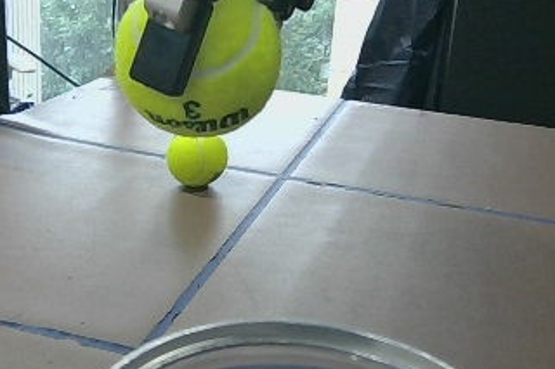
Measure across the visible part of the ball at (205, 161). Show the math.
Physical size ≈ 6.4 cm
Edges: (167, 161), (226, 161)
Size in pixels = 226 - 167 = 59 px
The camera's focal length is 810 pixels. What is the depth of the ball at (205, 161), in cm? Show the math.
Depth = focal length · physical size / size in pixels = 810 · 6.4 / 59 = 87.9 cm
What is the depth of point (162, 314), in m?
0.633
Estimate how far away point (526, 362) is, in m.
0.599
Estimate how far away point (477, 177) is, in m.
0.991
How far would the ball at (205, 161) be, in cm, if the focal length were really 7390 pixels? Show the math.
Depth = focal length · physical size / size in pixels = 7390 · 6.4 / 59 = 801.6 cm
